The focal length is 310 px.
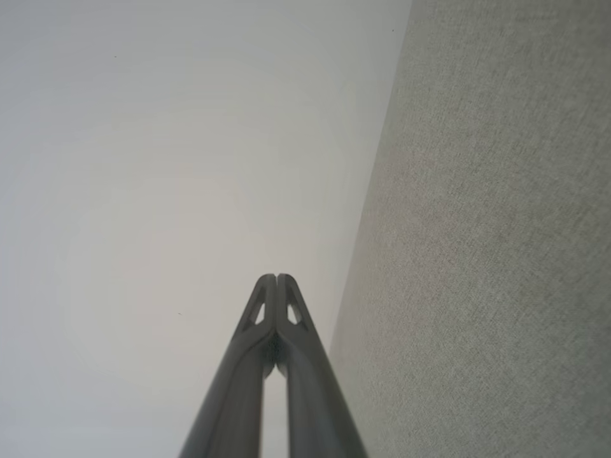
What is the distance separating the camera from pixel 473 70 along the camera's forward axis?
0.20 metres

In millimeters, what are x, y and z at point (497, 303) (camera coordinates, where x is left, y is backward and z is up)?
(-98, -167, -38)

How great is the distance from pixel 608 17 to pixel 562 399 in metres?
0.15

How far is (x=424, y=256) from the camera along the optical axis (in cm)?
23.3

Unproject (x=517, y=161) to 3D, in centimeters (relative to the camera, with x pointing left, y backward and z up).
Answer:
(-10.1, -16.2, 3.2)

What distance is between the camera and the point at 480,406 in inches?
6.83

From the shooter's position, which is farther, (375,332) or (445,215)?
(375,332)

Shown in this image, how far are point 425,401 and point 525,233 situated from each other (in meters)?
0.14

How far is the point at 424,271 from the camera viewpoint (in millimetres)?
232

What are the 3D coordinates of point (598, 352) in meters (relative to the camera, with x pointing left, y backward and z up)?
(-0.111, -0.121, -0.047)

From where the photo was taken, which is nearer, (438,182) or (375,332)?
(438,182)

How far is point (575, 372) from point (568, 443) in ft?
0.10

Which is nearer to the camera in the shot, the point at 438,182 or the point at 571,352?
the point at 571,352

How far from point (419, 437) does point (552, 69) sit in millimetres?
238

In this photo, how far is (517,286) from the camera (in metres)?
0.16

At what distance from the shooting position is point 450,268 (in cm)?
20.4

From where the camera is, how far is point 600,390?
0.389 feet

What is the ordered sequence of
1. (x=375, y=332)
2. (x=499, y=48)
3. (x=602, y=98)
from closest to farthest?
(x=602, y=98), (x=499, y=48), (x=375, y=332)

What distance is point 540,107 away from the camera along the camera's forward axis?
15.0 centimetres

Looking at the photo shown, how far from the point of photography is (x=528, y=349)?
14.9cm

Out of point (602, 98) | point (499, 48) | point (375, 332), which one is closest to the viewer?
point (602, 98)

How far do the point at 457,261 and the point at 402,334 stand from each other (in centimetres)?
8.9
